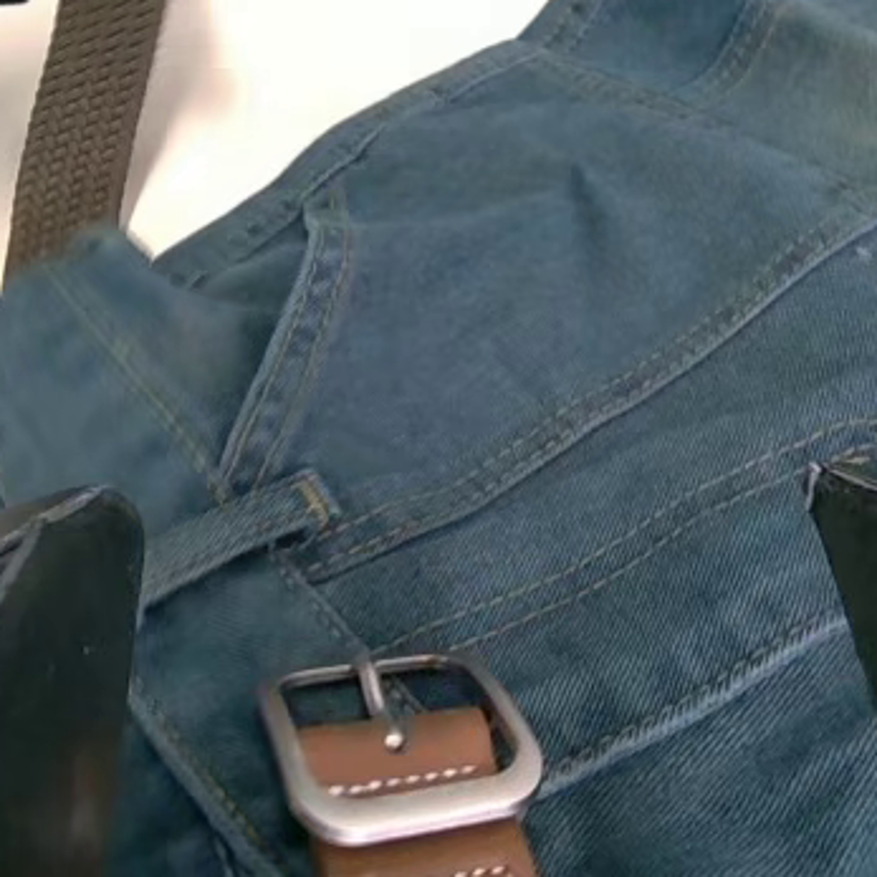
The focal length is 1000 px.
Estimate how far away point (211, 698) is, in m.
0.191
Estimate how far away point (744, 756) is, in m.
0.174
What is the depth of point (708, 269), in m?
0.257
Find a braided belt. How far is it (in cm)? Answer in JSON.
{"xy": [87, 102], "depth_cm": 30.1}
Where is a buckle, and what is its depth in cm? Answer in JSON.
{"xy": [403, 744], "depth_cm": 16.7}
